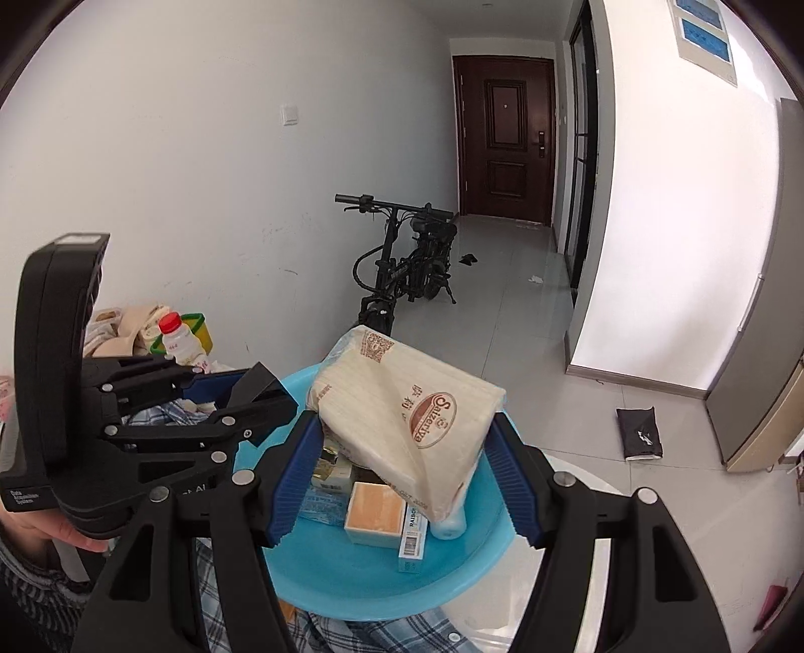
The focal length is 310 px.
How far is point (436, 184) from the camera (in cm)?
282.5
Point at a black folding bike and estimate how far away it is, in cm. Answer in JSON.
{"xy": [417, 275], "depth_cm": 173.2}
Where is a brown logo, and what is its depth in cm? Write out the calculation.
Pixel: (433, 416)
Edge pixels: (413, 438), (453, 397)
Size in pixels = √((453 − 413)² + (438 − 397)²) = 57 px
Actual size ≈ 2.1 cm
Distance = focal length × actual size / size in pixels = 310 × 2.1 / 57 = 11.4 cm
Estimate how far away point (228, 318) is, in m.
0.99
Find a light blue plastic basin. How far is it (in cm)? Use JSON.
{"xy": [325, 574], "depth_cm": 24.2}
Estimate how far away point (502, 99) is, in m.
2.69
